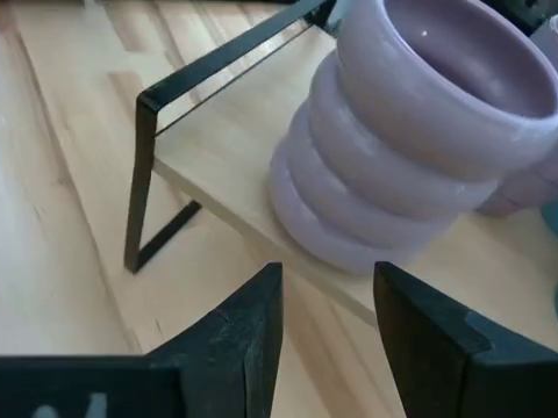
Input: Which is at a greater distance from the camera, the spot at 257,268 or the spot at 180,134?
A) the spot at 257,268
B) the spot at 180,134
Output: A)
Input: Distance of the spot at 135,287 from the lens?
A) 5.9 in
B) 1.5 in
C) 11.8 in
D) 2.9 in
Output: C)
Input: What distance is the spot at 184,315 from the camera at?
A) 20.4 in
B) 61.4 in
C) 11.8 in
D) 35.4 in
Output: C)
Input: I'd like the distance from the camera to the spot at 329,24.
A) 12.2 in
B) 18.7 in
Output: A)
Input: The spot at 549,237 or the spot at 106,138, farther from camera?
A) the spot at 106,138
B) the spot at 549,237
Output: A)
